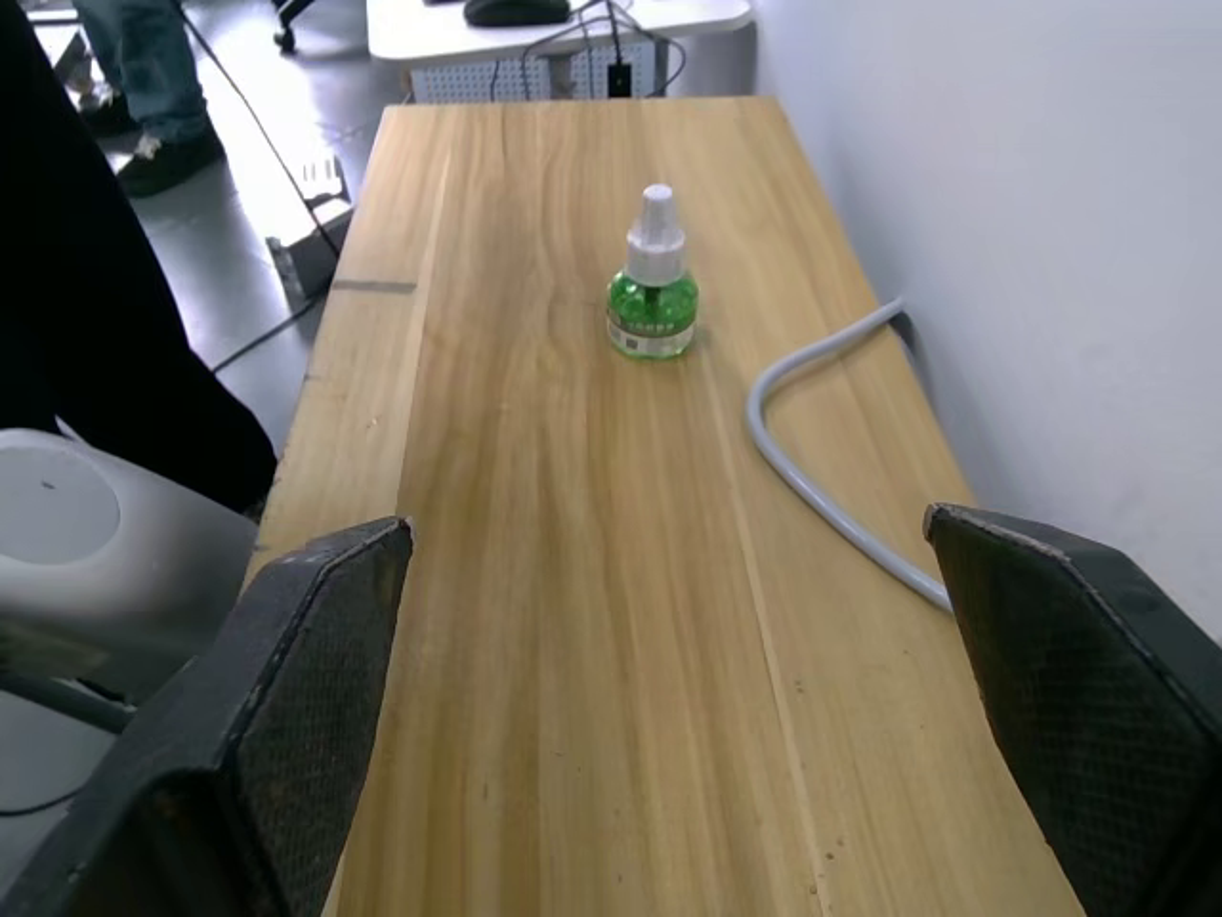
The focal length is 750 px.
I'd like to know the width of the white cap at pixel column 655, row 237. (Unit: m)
My estimate is 0.026 m.
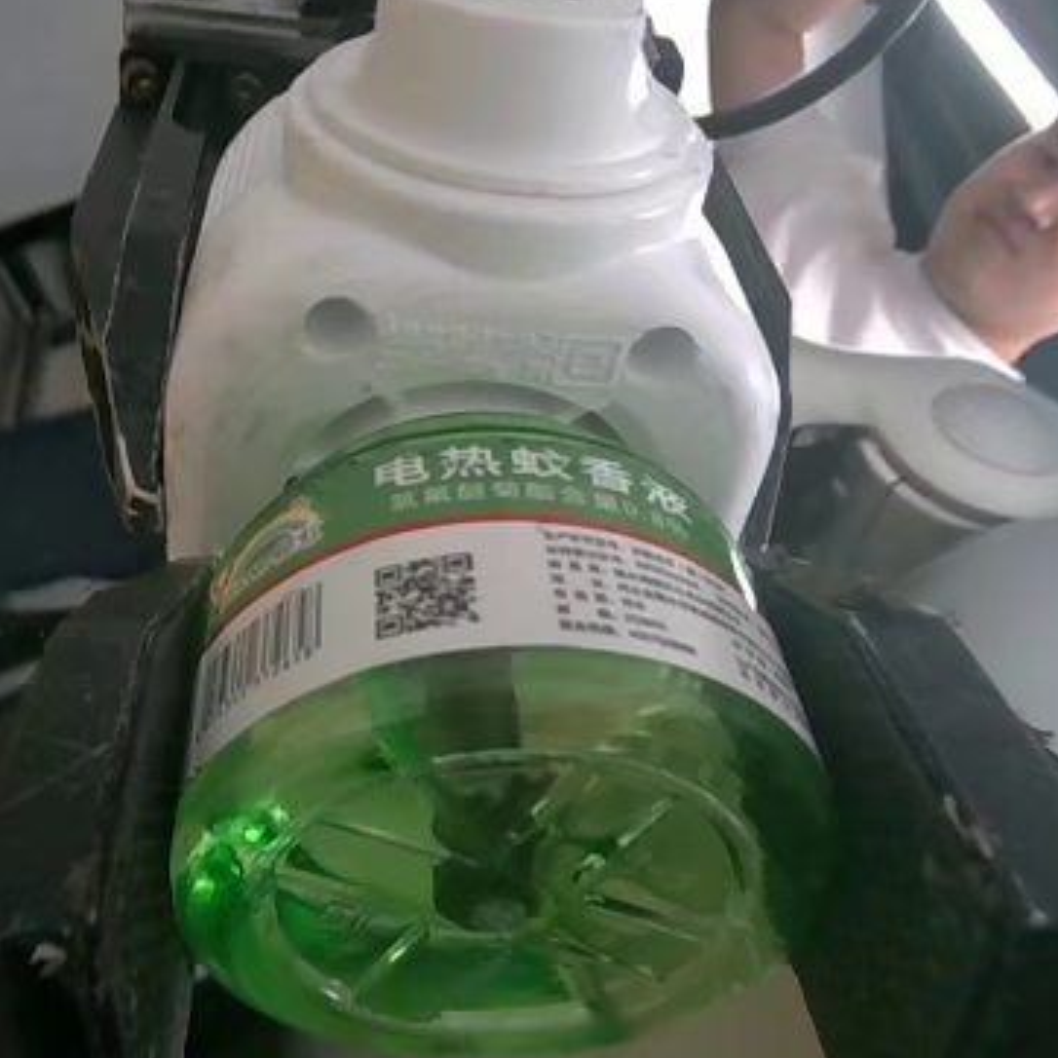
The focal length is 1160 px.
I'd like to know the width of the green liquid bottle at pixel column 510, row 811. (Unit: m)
My estimate is 0.036 m.
